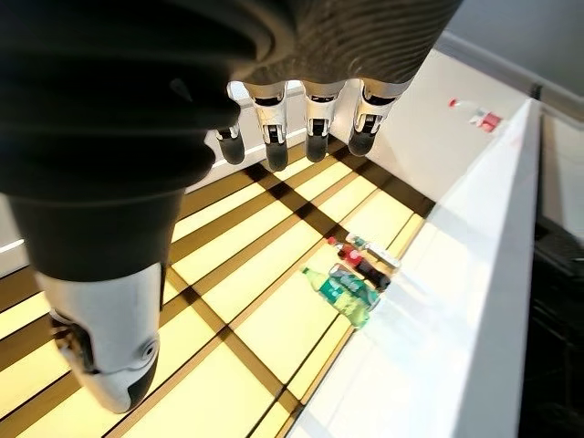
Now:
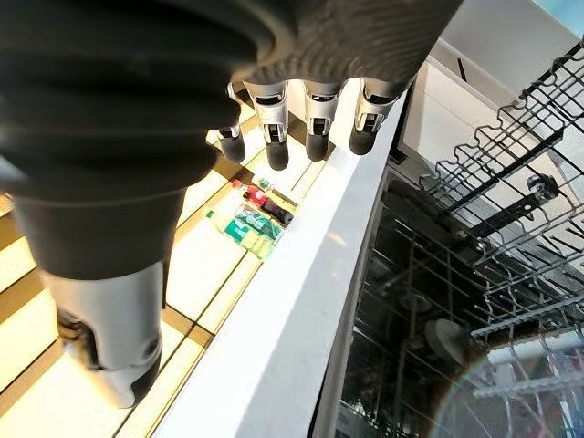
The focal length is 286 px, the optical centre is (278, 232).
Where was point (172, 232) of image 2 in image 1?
on the gripper
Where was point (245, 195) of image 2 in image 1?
[340, 254]
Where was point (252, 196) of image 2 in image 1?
[346, 255]
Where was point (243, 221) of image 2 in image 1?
[337, 281]
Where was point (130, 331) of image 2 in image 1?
on the gripper
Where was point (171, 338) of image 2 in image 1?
[261, 400]
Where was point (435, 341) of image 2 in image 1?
out of view
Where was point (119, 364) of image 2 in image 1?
on the gripper
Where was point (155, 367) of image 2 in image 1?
on the gripper
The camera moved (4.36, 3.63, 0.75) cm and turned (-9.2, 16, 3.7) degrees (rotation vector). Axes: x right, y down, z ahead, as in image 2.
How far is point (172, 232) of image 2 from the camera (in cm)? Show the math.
Match in image 1: it moves with the camera, so can't triangulate
Depth by eye ≈ 6.8 cm
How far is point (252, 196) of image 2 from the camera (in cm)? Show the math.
Match in image 1: (346, 255)
Lens distortion: small
Corrected for the turn = (346, 255) rotated by (9.2, -16, -3.7) degrees = (265, 207)
Shift in x = 265 − 252 = 13 px
Pixels from centre = 265 − 278 = -13 px
Depth = (focal length × move right − pixels from centre × move ahead) / shift = (286 × 4.36 − (-13) × 0.75) / 13 = (1246.96 − (-9.75)) / 13 = 1256.71 / 13 = 96.7 cm
